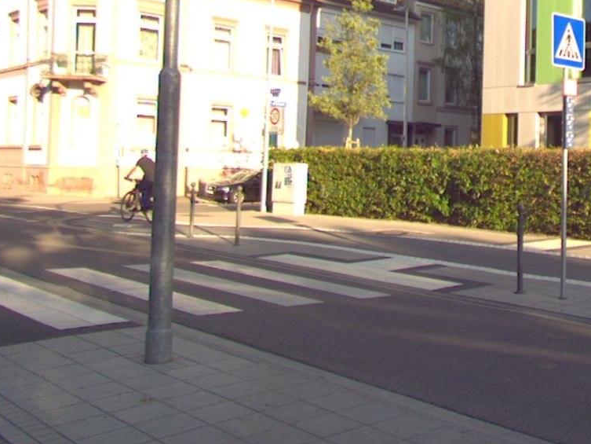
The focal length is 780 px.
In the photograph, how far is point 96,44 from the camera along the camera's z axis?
42052 mm

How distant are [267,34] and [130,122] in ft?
25.9

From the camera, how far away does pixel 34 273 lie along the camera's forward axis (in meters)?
10.9

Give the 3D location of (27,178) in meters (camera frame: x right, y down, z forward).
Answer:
(-11.20, -1.95, 36.82)

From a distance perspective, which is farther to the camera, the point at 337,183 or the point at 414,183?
the point at 337,183

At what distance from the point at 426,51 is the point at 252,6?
14930mm

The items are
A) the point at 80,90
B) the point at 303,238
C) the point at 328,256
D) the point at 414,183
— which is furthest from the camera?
the point at 80,90

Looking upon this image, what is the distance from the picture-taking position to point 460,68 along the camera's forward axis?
50572 millimetres

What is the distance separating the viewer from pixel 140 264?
12.2 metres

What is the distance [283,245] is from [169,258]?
2.39 metres

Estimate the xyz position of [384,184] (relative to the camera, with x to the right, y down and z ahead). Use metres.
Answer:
(2.22, -0.90, 19.62)

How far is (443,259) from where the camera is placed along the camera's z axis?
12380 millimetres

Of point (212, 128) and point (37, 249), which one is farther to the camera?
point (212, 128)

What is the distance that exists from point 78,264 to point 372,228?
7.98m

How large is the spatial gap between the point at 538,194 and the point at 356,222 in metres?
5.27

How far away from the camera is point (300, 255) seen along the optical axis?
1336cm

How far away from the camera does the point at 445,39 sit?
163ft

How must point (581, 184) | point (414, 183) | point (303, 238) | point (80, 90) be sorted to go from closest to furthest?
point (581, 184)
point (303, 238)
point (414, 183)
point (80, 90)

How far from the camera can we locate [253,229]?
1812 centimetres

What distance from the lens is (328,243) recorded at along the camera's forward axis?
593 inches

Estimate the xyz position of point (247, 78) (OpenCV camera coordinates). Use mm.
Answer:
(-2176, -6576, 37764)

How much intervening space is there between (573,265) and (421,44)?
3864cm

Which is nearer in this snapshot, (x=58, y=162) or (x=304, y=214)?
(x=304, y=214)
